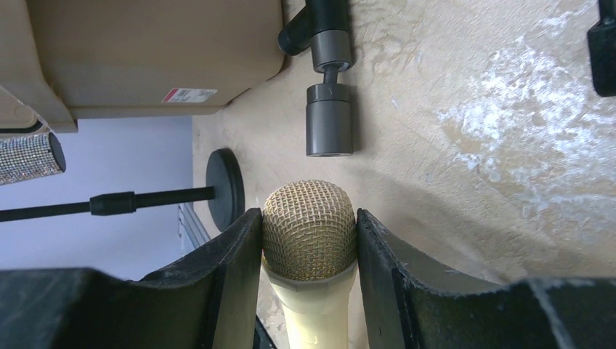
Who's closer to the camera, pixel (x=65, y=147) or pixel (x=304, y=222)?
Pixel (x=304, y=222).
Pixel (x=192, y=209) vs pixel (x=167, y=45): is the first one farther from the camera? Yes or no?
Yes.
how far away is pixel (x=182, y=194) from the camera in this shot
A rough figure will do. Spell it out.
Thirty-seven centimetres.
